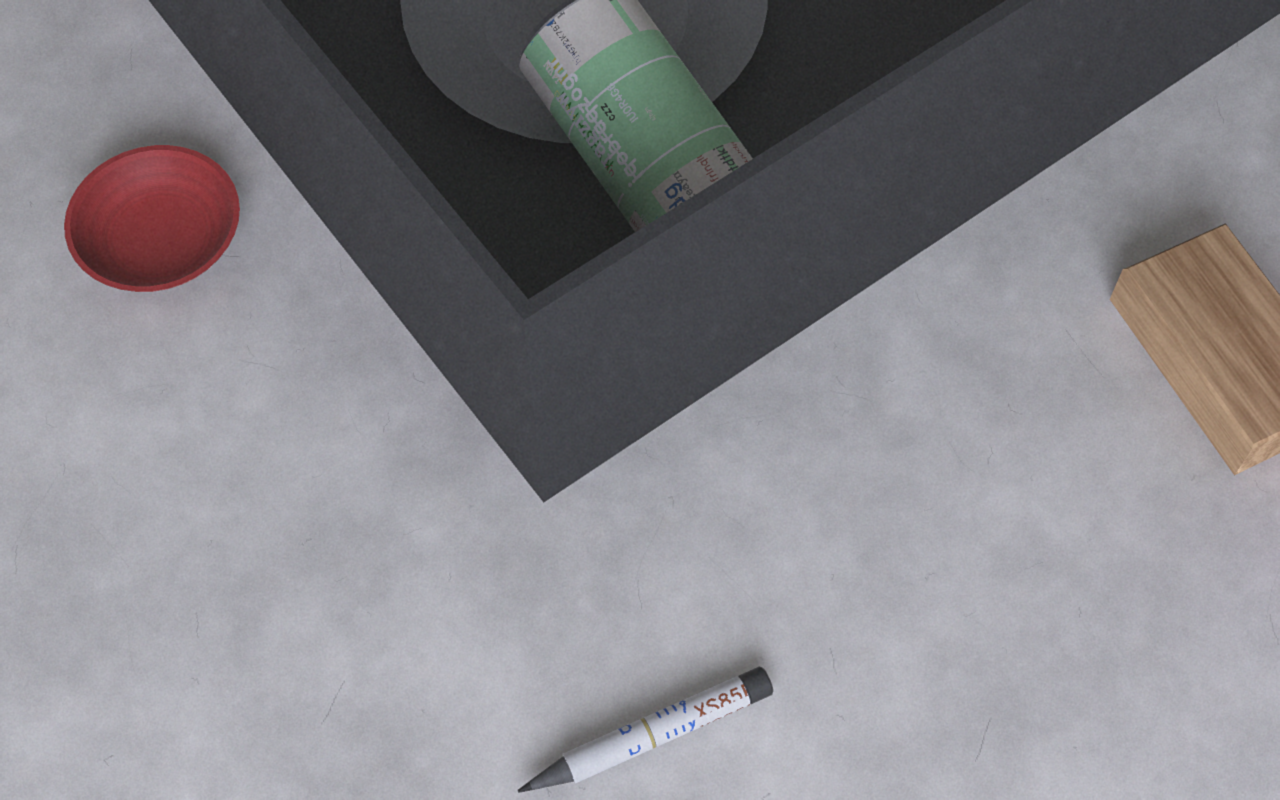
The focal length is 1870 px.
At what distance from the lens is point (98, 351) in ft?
2.968

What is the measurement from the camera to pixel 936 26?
0.993 m

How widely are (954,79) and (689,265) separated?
0.143 metres

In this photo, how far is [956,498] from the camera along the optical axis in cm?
86.9

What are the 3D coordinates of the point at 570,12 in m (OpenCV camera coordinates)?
(-0.033, -0.183, 0.879)

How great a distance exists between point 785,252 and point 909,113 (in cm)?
8.2

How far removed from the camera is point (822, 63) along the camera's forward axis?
0.982m

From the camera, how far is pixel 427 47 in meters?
0.965

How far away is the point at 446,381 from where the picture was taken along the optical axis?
897mm

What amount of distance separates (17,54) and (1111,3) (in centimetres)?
56.1

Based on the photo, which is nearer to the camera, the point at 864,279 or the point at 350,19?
the point at 864,279

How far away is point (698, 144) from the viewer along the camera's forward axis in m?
0.868

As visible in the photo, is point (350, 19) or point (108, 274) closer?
point (108, 274)

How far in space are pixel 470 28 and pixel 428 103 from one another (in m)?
0.049

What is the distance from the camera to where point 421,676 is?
0.829 metres

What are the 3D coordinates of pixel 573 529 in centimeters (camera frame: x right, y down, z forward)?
(-3.1, 6.0, 86.2)
